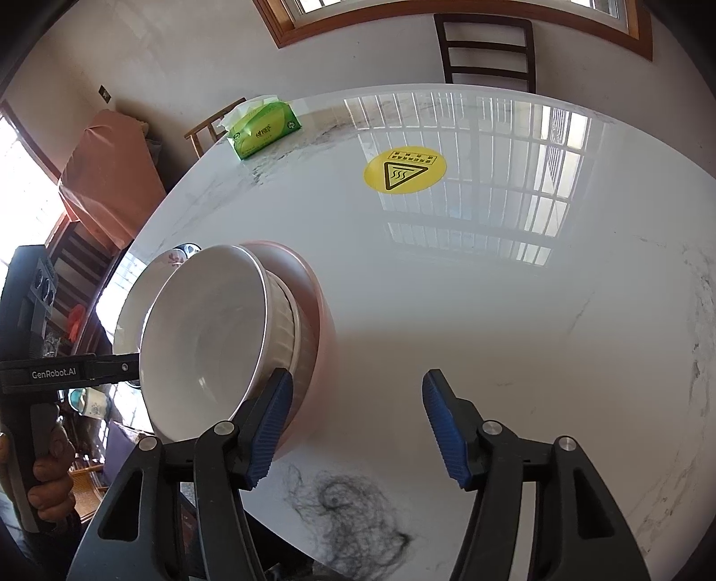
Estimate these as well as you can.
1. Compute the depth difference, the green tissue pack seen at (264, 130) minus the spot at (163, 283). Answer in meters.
0.105 m
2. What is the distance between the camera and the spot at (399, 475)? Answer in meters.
0.151 m
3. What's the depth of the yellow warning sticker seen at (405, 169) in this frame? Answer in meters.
0.288 m
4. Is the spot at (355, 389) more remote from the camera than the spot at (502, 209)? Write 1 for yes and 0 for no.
0
